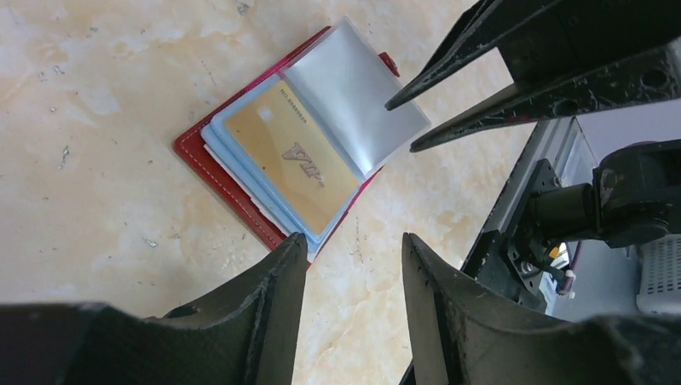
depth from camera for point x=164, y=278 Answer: 17.7 centimeters
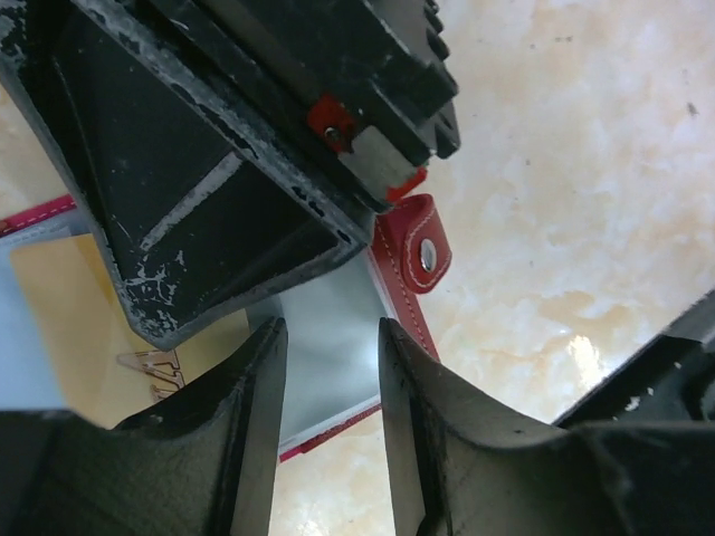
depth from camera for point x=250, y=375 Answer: 9.6 centimeters
